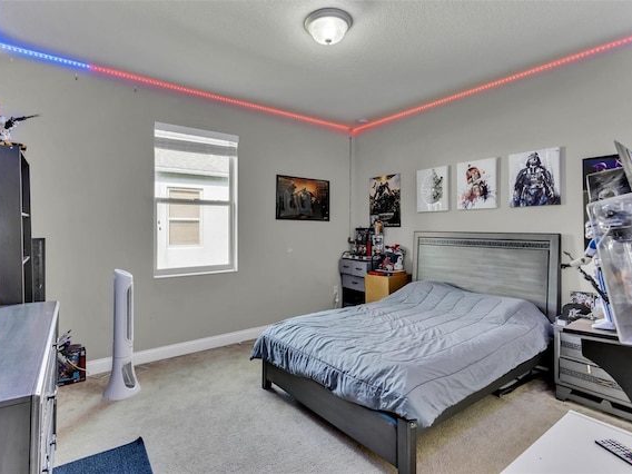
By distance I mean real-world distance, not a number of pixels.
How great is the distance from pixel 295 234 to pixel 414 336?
7.29 ft

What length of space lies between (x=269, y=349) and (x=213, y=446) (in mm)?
723

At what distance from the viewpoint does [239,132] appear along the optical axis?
3848 mm

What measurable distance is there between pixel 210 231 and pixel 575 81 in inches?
141

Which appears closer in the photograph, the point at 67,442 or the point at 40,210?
the point at 67,442

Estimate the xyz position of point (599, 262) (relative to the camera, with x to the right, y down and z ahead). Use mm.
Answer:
(611, 54, 769)

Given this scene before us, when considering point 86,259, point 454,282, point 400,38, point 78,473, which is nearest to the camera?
point 78,473

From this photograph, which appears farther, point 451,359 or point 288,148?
point 288,148

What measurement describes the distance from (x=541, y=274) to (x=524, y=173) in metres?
0.92

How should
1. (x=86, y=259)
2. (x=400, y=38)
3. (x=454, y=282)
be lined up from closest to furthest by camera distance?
(x=400, y=38)
(x=86, y=259)
(x=454, y=282)

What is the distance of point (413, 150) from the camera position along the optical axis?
4.15 meters

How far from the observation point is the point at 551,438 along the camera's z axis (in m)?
1.11

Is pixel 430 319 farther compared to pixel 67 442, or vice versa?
pixel 430 319

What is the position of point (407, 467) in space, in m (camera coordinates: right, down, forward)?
(0.44, 1.11, 1.69)

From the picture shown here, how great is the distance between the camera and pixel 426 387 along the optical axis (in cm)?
182

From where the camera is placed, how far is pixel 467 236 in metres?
3.62

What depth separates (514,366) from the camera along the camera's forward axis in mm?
2403

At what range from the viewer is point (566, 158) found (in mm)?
2991

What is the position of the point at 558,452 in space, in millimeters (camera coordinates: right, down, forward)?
(712, 634, 1047)

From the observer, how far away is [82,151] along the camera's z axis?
2.98m

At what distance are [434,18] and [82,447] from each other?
11.1 ft

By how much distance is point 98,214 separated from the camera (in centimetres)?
306

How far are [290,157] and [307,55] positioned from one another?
1.60m
